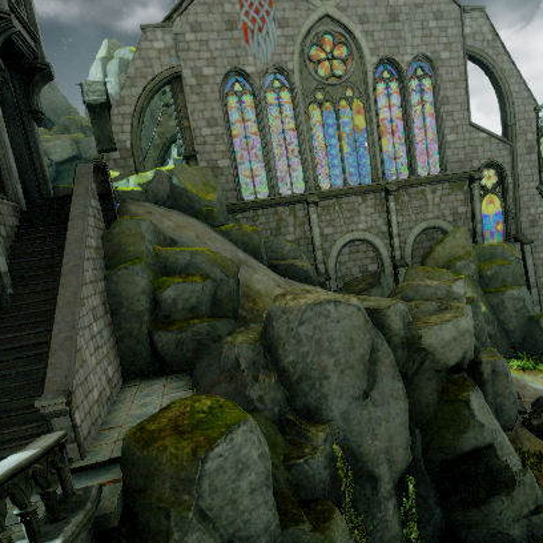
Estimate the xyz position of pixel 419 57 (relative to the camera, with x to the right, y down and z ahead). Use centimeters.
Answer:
(882, -1241, 2636)

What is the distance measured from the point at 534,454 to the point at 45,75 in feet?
75.3

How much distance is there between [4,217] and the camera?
1333 centimetres

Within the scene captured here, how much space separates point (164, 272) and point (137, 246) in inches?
47.0

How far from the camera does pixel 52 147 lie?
43192mm

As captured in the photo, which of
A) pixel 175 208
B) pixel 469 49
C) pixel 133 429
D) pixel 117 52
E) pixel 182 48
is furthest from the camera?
pixel 117 52

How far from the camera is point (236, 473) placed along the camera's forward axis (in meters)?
7.02

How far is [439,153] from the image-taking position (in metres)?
26.8

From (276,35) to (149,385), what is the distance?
808 inches

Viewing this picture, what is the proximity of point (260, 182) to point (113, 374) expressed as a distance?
5651 centimetres

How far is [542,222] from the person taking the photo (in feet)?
92.1

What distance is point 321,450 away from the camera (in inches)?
353

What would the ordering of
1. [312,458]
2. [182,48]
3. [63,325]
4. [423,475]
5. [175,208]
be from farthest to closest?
[182,48]
[175,208]
[423,475]
[63,325]
[312,458]

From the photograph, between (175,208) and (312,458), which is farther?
(175,208)

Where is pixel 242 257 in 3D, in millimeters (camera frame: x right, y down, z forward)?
(-1149, -471, 17707)

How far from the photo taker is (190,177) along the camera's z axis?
21655mm

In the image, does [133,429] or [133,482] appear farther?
[133,429]

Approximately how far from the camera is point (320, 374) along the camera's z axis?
9.64 m

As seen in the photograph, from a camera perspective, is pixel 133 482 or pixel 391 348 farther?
pixel 391 348

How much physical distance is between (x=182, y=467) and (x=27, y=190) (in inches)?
587

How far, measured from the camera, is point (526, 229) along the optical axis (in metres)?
27.9

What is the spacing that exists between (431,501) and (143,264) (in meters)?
11.3

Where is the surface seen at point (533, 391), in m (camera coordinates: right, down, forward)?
(11.24, 5.22, 17.35)
